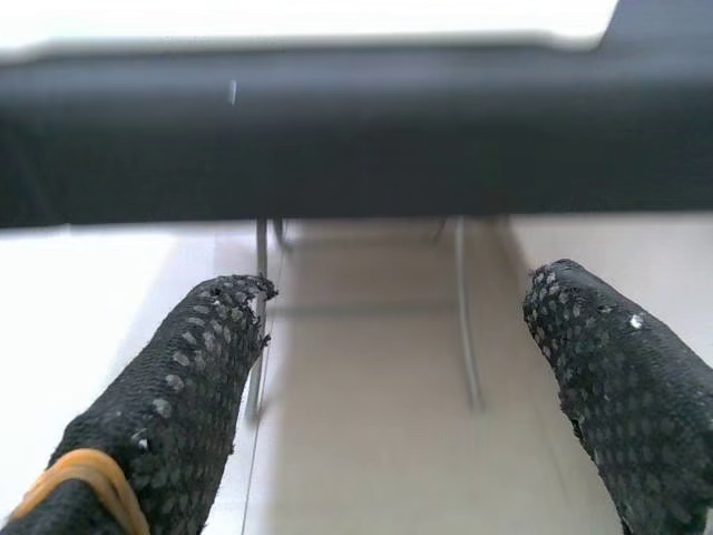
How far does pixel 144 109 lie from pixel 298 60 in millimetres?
99

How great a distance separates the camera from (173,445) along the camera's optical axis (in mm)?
61

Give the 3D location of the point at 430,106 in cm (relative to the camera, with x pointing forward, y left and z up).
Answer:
(27.6, -4.6, 9.6)

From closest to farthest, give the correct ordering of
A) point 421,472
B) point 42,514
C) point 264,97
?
point 42,514, point 264,97, point 421,472

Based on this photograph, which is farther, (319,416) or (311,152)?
(319,416)

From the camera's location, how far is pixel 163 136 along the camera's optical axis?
283 millimetres

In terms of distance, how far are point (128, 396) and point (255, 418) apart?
0.842 metres

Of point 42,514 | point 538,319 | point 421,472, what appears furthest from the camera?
point 421,472

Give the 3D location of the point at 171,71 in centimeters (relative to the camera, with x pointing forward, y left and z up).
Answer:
(27.6, 11.2, 11.7)

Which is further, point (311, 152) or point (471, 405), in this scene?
point (471, 405)

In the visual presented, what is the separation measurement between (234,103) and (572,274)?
0.239m

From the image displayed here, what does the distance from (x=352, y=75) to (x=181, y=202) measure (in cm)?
14.2

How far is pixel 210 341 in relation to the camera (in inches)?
2.91

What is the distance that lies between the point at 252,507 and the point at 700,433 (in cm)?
84.1

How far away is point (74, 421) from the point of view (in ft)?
0.202

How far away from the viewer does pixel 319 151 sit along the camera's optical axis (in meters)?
0.290

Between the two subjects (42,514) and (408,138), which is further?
(408,138)

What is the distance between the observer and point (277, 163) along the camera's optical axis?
0.965 ft

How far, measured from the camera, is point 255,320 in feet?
0.310

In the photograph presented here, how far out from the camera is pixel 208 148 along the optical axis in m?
0.288

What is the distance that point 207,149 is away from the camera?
28.8 cm

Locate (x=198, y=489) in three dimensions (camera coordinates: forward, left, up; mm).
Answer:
(64, 22, -32)

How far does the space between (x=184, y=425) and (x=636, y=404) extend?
0.065 metres
